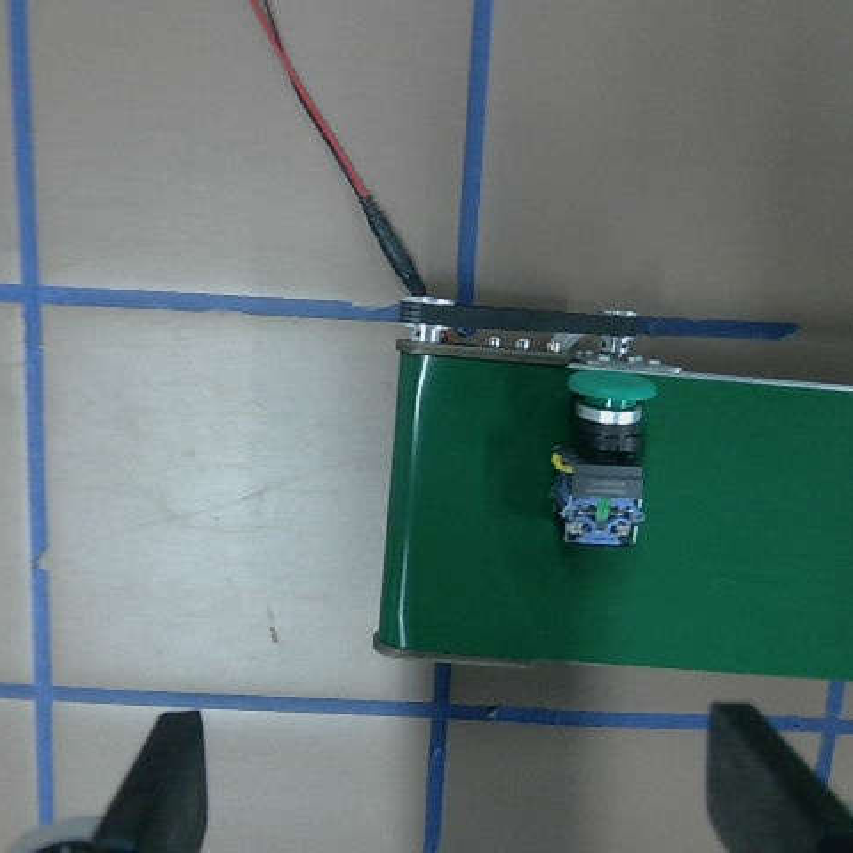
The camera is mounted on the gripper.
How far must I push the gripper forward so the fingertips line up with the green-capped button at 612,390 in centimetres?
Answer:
~22.1 centimeters
